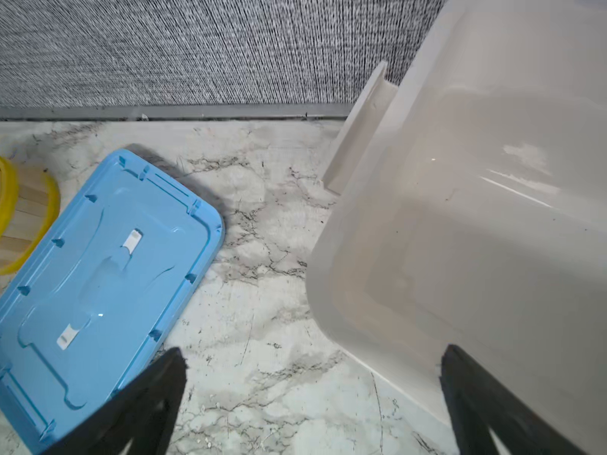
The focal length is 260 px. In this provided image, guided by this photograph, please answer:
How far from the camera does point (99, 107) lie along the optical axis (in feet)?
1.539

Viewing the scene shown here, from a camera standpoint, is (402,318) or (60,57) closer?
(402,318)

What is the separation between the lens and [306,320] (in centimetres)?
29.7

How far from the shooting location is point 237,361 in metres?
0.302

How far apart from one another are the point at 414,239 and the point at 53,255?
1.660 ft

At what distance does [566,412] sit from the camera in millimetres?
235

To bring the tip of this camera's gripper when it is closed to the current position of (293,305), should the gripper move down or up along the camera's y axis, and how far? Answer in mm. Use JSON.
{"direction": "down", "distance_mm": 38}

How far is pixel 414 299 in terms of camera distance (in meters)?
0.280

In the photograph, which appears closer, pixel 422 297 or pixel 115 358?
pixel 422 297

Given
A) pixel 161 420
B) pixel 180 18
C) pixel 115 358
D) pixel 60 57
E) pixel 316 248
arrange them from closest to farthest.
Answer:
pixel 161 420 < pixel 316 248 < pixel 180 18 < pixel 115 358 < pixel 60 57

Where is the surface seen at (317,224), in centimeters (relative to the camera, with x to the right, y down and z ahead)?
(1.7, -0.4, 32.0)

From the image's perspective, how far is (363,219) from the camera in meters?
0.145

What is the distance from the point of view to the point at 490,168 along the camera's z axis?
0.902 feet

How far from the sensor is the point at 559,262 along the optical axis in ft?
0.859

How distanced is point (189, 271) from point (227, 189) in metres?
0.113

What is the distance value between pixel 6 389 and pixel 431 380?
20.29 inches

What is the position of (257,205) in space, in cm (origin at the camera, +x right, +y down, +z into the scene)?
(-6.2, -2.8, 34.3)

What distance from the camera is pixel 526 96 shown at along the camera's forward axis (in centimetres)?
19.4

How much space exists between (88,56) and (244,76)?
0.237m

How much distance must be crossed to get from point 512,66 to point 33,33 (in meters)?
0.575

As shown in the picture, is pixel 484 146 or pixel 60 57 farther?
pixel 60 57

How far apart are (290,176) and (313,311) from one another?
238 millimetres

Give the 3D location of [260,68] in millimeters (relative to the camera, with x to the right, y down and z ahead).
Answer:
(-60, -207, 348)

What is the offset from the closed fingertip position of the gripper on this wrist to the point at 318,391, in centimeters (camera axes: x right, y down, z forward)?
(1.5, 11.7, 18.2)

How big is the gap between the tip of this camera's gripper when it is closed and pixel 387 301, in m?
0.212

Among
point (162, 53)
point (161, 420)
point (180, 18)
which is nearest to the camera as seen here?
point (161, 420)

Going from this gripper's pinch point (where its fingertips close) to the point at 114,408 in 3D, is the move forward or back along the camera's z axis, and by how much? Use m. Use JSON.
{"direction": "back", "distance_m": 0.027}
